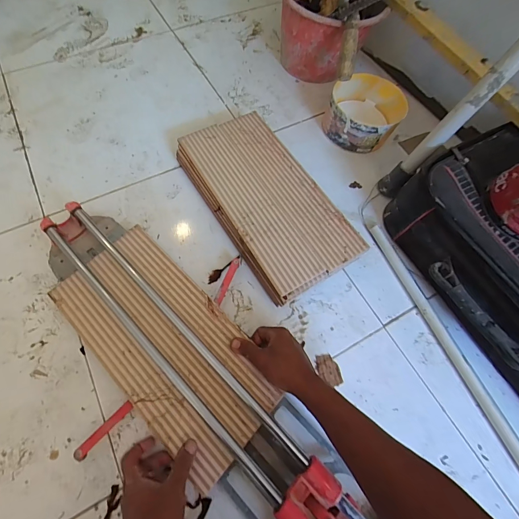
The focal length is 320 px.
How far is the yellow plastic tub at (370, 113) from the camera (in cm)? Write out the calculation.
Opposite edges: (324, 113), (407, 113)
Real size ≈ 20.4 cm
Size in pixels = 407 - 324 = 83 px
Distance from the camera = focal length · real size / size in pixels = 320 · 20.4 / 83 = 78.7 cm
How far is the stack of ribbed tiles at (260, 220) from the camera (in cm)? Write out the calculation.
Opposite edges: (215, 124), (323, 279)
Real size ≈ 39.4 cm
Size in pixels = √((323 - 215)² + (279 - 124)²) = 189 px
Distance from the camera = focal length · real size / size in pixels = 320 · 39.4 / 189 = 66.7 cm
